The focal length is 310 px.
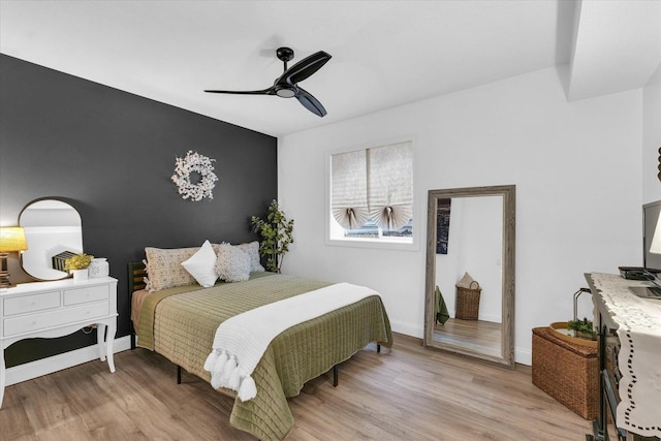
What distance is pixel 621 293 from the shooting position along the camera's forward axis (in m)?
1.52

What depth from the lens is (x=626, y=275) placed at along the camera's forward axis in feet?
6.33

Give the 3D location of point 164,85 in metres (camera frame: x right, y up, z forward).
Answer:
(-1.66, 1.36, 3.12)

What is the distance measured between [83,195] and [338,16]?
283 cm

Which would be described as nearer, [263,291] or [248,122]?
[263,291]

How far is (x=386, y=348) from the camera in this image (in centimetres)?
327

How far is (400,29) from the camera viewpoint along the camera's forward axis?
2.24m

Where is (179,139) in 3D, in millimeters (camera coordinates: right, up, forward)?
(-1823, 971, 3746)

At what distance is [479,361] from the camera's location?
2.95 metres

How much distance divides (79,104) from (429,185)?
3606 mm

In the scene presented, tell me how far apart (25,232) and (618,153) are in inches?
194

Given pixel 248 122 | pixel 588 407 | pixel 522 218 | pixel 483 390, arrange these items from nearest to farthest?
pixel 588 407 → pixel 483 390 → pixel 522 218 → pixel 248 122

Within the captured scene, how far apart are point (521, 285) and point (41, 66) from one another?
477 centimetres

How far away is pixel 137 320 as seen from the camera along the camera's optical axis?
10.2 feet

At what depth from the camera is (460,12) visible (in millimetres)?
2053

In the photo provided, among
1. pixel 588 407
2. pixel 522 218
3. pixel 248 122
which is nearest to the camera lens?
pixel 588 407

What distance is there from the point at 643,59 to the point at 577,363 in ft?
6.76

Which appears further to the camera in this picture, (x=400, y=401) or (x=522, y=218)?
(x=522, y=218)

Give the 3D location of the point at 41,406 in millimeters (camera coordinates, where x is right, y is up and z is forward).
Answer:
(-2104, -1355, 2266)

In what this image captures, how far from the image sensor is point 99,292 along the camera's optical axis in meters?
2.70

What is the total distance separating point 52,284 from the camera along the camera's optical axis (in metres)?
2.54

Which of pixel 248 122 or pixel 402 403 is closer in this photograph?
pixel 402 403

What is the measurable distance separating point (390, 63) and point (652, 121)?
1943 millimetres
